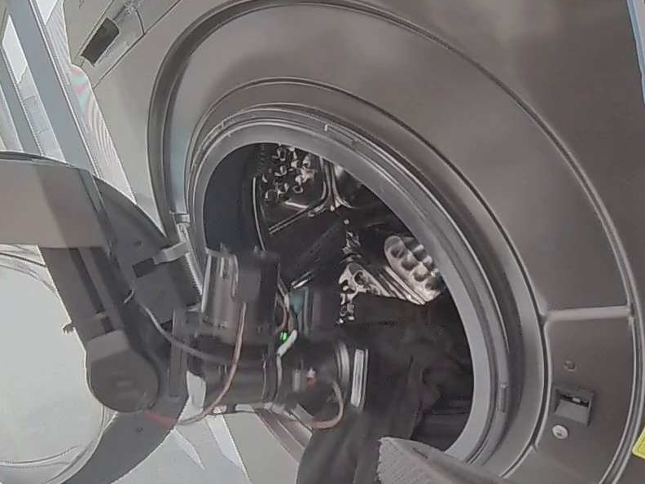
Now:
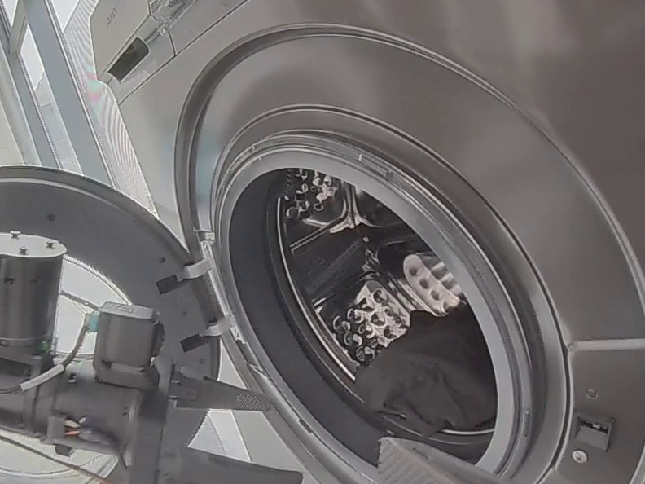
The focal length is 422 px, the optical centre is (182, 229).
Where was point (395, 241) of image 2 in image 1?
[374, 223]
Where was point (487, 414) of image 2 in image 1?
[464, 390]
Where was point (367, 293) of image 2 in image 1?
[349, 276]
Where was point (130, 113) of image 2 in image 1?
[104, 97]
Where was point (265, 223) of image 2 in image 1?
[241, 205]
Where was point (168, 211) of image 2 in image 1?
[145, 195]
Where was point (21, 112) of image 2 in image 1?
[4, 104]
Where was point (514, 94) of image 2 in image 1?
[479, 52]
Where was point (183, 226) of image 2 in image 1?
[159, 209]
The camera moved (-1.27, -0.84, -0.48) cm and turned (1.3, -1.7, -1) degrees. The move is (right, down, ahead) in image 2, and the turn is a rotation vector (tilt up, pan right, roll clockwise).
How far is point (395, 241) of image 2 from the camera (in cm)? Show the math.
Same point in image 1: (374, 223)
Lens distortion: too large to triangulate
Estimated depth ≈ 61.8 cm
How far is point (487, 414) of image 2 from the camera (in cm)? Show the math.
Same point in image 1: (464, 390)
Lens distortion: too large to triangulate
Estimated depth ≈ 31.5 cm
